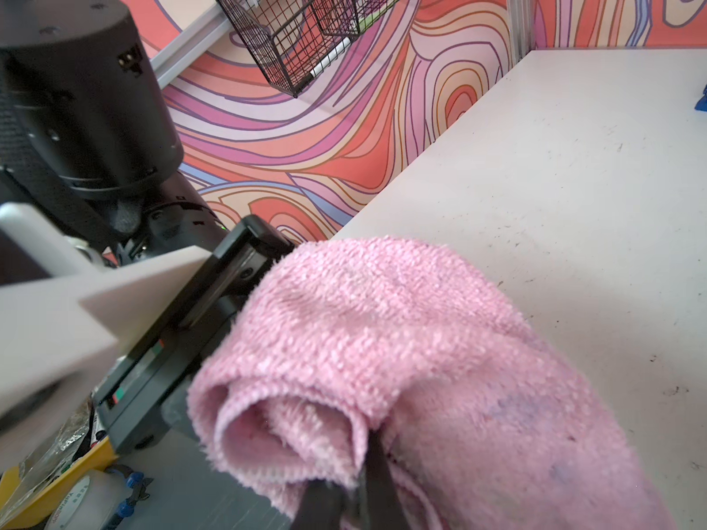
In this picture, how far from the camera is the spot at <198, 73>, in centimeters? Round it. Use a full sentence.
Seen from the camera, the spot at <198, 73> lies at a depth of 46 centimeters.
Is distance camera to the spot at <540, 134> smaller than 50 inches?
Yes
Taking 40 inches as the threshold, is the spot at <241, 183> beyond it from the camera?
No
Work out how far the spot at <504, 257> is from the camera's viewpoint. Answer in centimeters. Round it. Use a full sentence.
From where the picture was taken, the spot at <504, 257> is about 42 centimeters away.
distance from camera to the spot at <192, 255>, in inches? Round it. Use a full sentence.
Measured from the camera, the spot at <192, 255> is 5 inches away.
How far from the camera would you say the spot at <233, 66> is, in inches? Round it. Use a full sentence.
Measured from the camera, the spot at <233, 66> is 19 inches away.
